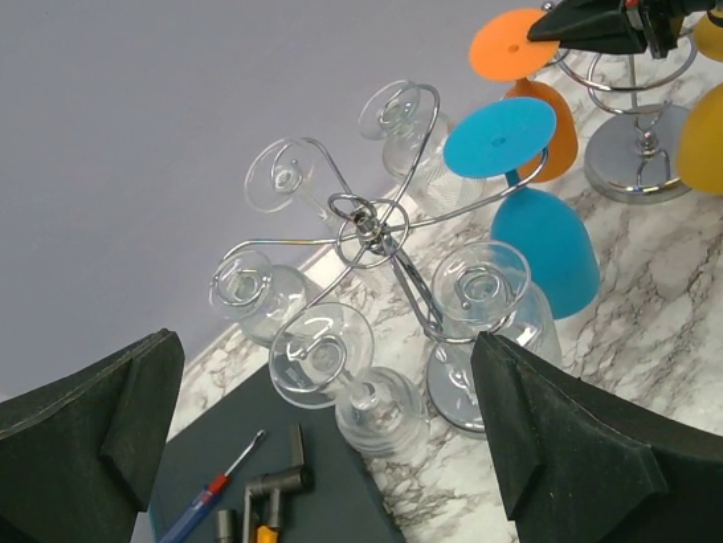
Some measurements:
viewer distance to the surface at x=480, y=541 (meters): 0.537
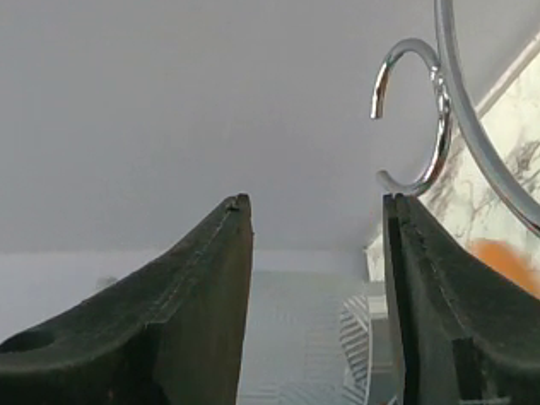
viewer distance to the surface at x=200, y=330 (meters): 0.102
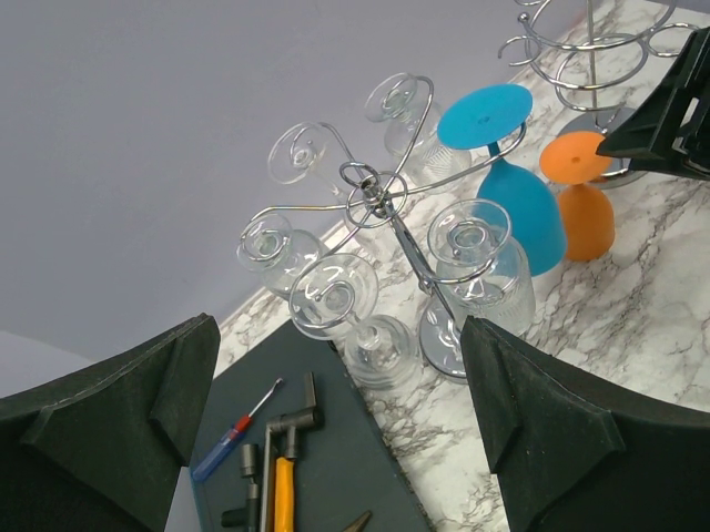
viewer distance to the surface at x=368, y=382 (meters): 0.642
